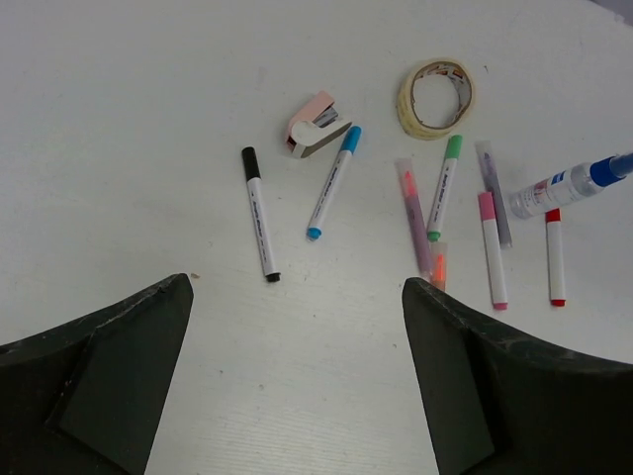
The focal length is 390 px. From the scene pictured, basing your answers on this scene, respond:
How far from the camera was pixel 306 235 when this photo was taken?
0.35m

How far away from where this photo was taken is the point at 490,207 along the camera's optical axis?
40.3cm

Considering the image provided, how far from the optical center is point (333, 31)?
0.41 metres

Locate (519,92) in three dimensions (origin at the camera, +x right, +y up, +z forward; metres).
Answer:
(0.255, 0.180, 0.465)

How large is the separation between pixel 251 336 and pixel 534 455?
0.27 meters

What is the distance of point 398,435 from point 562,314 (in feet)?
0.74

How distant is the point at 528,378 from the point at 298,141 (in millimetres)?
305

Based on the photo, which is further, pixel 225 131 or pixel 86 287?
pixel 225 131

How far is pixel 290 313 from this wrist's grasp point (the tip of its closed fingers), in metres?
0.19

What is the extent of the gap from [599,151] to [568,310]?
21.4cm

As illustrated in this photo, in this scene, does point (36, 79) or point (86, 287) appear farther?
point (36, 79)

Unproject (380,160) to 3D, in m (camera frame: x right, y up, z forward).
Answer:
(0.072, 0.081, 0.392)

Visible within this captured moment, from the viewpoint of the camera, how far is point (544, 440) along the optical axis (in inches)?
2.47

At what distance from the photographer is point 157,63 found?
13.92 inches

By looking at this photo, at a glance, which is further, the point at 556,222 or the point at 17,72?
the point at 556,222

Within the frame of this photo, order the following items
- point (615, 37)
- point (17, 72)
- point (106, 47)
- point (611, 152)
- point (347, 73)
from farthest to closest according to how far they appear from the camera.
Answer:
point (615, 37) > point (611, 152) > point (347, 73) > point (106, 47) > point (17, 72)

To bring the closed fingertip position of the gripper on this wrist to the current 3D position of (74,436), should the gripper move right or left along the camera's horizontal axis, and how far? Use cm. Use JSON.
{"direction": "left", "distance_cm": 4.3}

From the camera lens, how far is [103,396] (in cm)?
8.9

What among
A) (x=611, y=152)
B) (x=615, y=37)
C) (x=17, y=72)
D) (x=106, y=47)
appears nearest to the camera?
(x=17, y=72)

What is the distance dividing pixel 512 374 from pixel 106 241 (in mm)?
313

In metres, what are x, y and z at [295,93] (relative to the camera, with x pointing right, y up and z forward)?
(-0.014, 0.146, 0.384)

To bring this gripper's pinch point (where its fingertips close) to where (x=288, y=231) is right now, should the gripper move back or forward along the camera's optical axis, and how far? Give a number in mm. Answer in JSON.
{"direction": "forward", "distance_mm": 201}

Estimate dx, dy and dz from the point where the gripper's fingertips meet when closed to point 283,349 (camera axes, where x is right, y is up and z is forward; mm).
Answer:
(-16, -74, 177)

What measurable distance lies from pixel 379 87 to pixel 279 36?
0.12 metres

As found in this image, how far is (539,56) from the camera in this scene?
1.602ft

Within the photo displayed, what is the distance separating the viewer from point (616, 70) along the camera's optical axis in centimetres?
52.1

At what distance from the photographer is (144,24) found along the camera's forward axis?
1.178 feet
